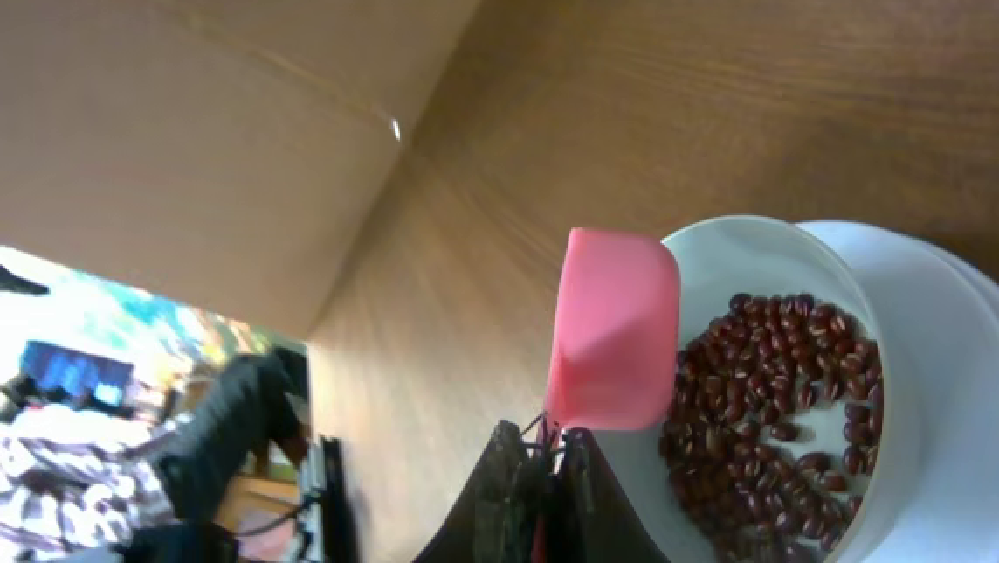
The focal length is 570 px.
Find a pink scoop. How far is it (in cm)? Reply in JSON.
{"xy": [612, 378], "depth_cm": 9.8}
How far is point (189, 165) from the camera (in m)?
0.822
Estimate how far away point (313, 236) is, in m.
0.922
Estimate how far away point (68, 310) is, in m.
2.273
